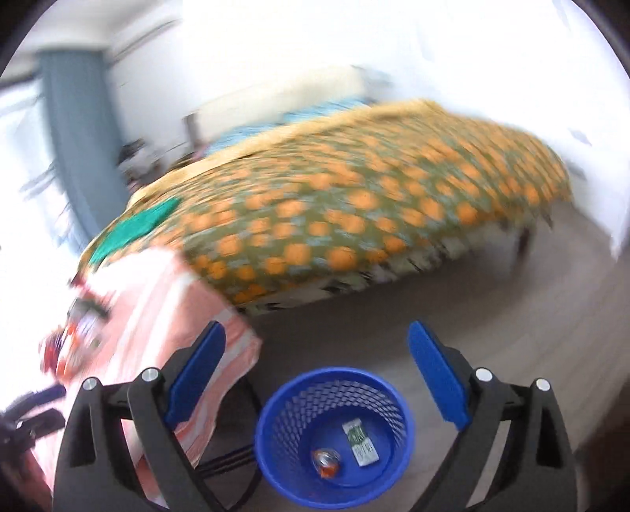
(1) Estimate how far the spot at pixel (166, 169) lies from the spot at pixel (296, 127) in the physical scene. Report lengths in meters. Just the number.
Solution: 1.852
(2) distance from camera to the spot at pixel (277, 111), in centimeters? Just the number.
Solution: 188.3
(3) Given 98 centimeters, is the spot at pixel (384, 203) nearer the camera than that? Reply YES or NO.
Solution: YES.
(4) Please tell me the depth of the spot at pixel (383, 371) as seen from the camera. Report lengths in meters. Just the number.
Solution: 0.604
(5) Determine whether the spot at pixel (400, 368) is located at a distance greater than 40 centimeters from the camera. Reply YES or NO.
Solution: YES.
